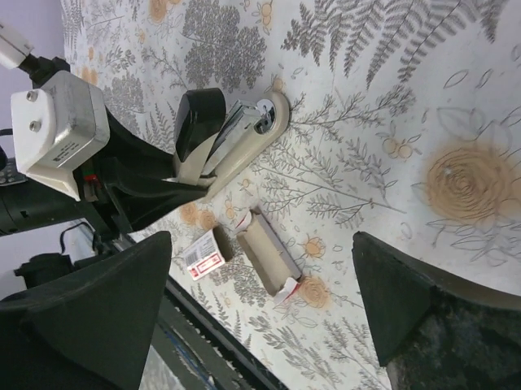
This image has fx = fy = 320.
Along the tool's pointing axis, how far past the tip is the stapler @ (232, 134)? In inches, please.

5 inches ahead.

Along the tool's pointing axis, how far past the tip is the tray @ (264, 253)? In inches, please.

3 inches ahead.

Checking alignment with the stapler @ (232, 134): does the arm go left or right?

Left for the stapler @ (232, 134).

